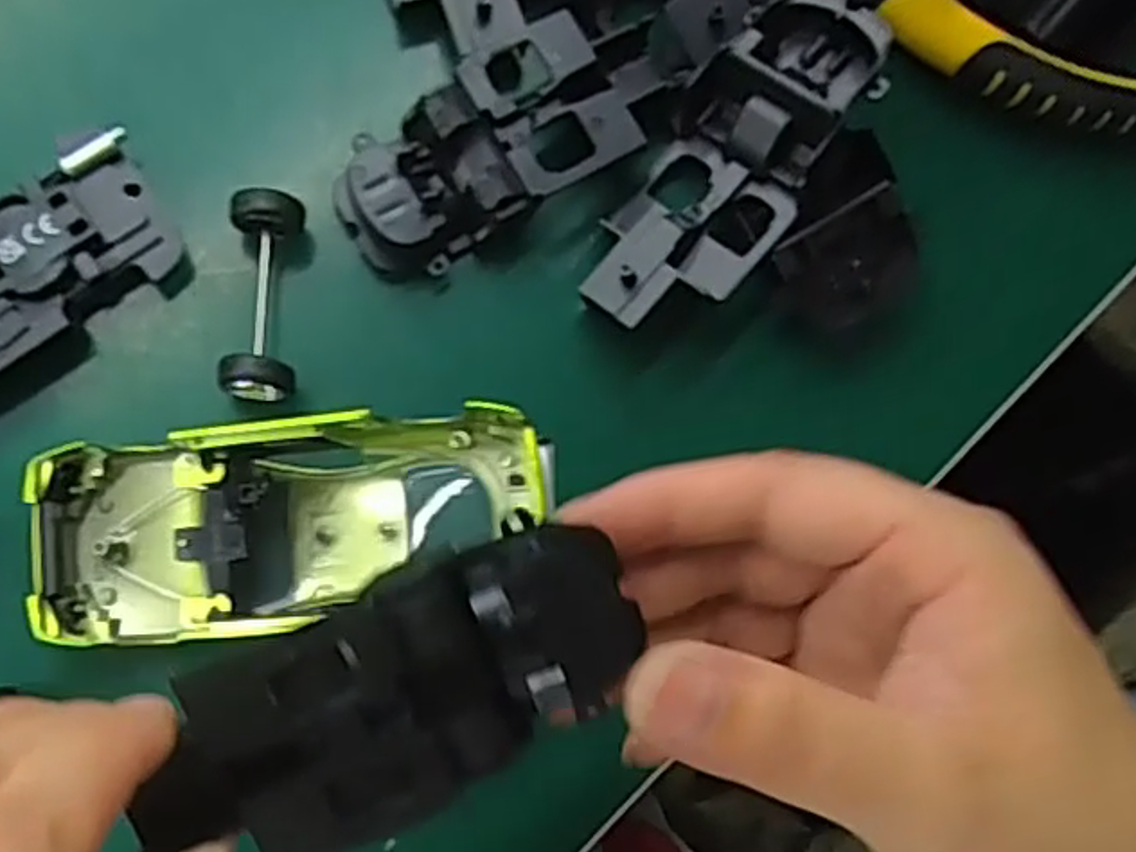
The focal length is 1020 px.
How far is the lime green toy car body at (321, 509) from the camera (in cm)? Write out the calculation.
Edge pixels: (30, 555), (555, 492)
True size ≈ 13.7 cm
Size in pixels = √((555 − 30)² + (555 − 492)²) = 529 px
Depth = focal length × true size ÷ size in pixels = 1020 × 13.7 ÷ 529 = 26.4 cm
